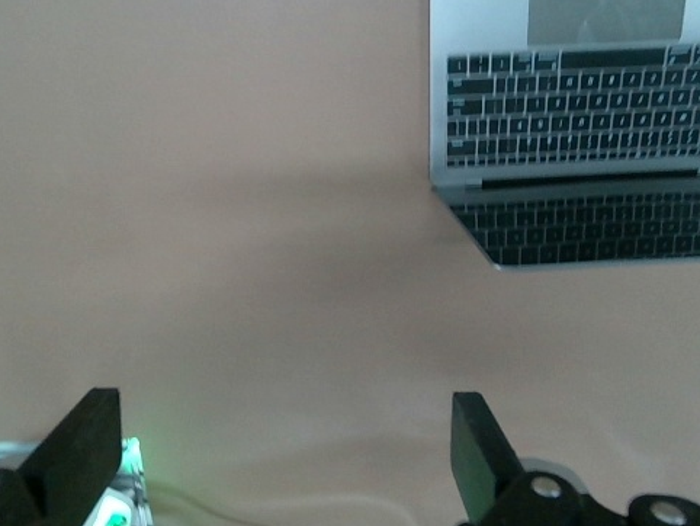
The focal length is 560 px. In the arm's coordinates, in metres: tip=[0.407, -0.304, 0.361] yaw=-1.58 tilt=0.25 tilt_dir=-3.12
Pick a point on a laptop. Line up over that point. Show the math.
Laptop: at (601, 63)
Where the gripper would land: (308, 125)
Gap right in the picture ≈ 0.260 m
Gap up in the picture ≈ 0.050 m
Picture right, in the arm's axes = (cos(yaw), sin(yaw)) = (cos(-1.58), sin(-1.58)) = (-0.009, -1.000)
Picture up, in the arm's axes = (-sin(yaw), cos(yaw)) = (1.000, -0.009)
Move = gap right × picture right + gap up × picture up = 0.260 × (-0.009, -1.000) + 0.050 × (1.000, -0.009) = (0.048, -0.260) m
Target = tip + move = (0.407, -0.304) + (0.048, -0.260) = (0.455, -0.564) m
Distance to move = √(0.048² + (-0.260)²) = 0.264 m
Lined up before the move (within 0.02 m)? 0.264 ≥ 0.02, so no
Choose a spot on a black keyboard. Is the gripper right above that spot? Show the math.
Black keyboard: at (554, 106)
Where the gripper would land: (308, 125)
Gap right in the picture ≈ 0.221 m
Gap up in the picture ≈ 0.013 m
Picture right, in the arm's axes = (cos(yaw), sin(yaw)) = (cos(-1.58), sin(-1.58)) = (-0.009, -1.000)
Picture up, in the arm's axes = (-sin(yaw), cos(yaw)) = (1.000, -0.009)
Move = gap right × picture right + gap up × picture up = 0.221 × (-0.009, -1.000) + 0.013 × (1.000, -0.009) = (0.011, -0.221) m
Target = tip + move = (0.407, -0.304) + (0.011, -0.221) = (0.418, -0.525) m
Distance to move = √(0.011² + (-0.221)²) = 0.221 m
Lined up (within 0.02 m)? 0.221 ≥ 0.02, so no
